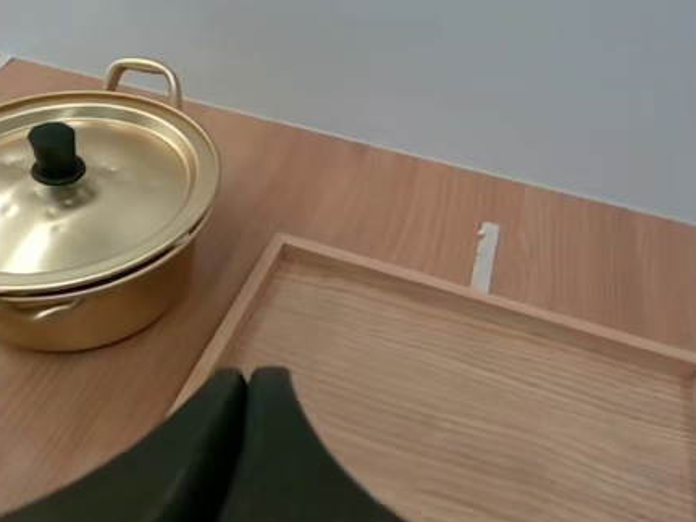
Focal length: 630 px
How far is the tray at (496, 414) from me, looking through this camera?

Depth: 33.3 cm.

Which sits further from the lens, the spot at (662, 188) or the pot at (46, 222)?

the spot at (662, 188)

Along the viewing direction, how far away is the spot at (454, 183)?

Roughly 48.0 cm.

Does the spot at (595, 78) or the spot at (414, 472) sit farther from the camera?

The spot at (595, 78) is the more distant one.

